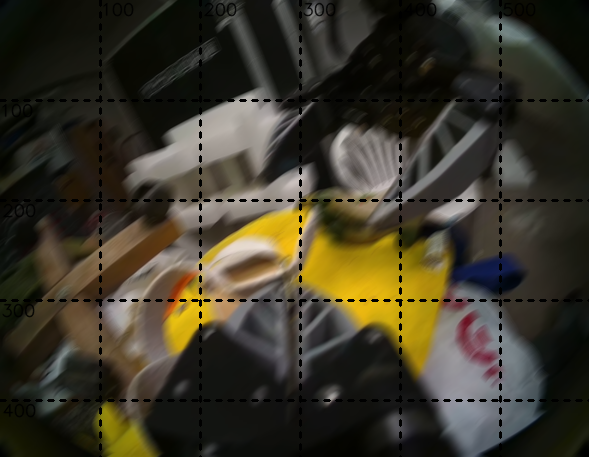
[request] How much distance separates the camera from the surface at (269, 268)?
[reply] The z-distance from the camera to the surface at (269, 268) is 22 centimeters.
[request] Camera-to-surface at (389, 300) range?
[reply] The camera depth at the surface at (389, 300) is 19 centimeters.
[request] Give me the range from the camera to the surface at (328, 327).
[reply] The surface at (328, 327) is at a depth of 9 centimeters.
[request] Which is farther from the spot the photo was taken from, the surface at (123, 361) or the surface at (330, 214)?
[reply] Seen from the camera, of the surface at (123, 361) and the surface at (330, 214) the further one is the surface at (330, 214).
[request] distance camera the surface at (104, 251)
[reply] Seen from the camera, the surface at (104, 251) lies at a depth of 24 centimeters.
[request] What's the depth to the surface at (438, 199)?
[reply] Looking through the camera, the surface at (438, 199) is about 9 centimeters away.
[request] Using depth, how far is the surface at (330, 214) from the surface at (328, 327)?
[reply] The actual distance between the surface at (330, 214) and the surface at (328, 327) is close to 18 centimeters.
